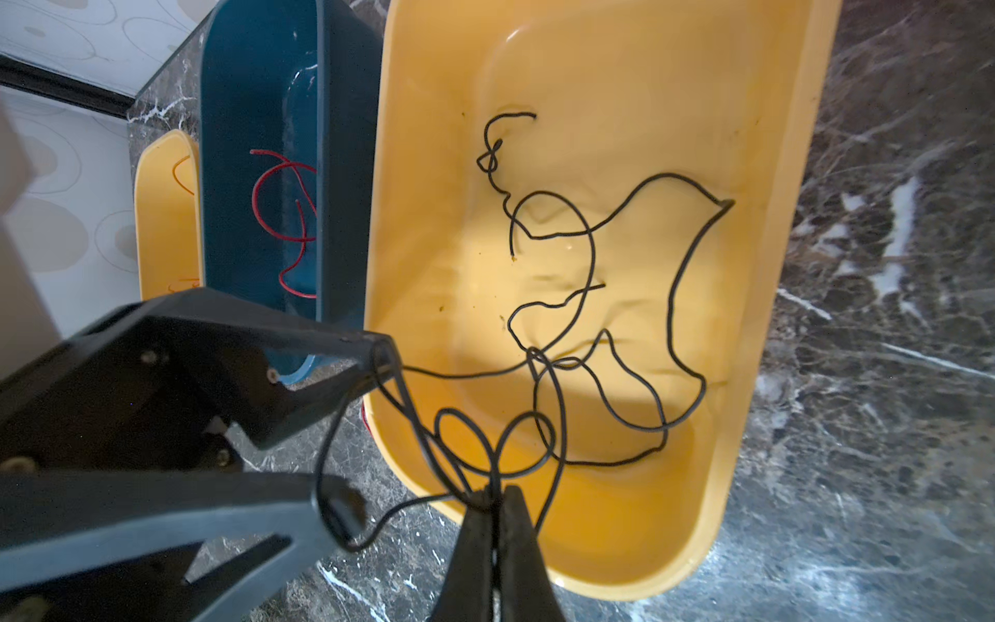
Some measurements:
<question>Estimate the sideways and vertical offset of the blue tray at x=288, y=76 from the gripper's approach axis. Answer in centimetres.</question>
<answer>left by 17.6 centimetres / up by 12.0 centimetres</answer>
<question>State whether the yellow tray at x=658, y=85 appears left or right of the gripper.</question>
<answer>right</answer>
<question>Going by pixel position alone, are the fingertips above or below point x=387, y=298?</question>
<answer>below</answer>
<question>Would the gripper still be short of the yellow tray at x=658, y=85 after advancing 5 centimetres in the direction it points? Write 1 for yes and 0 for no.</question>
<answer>1</answer>
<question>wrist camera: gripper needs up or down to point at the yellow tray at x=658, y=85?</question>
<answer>up</answer>
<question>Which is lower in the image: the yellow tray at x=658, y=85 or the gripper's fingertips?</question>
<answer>the gripper's fingertips</answer>
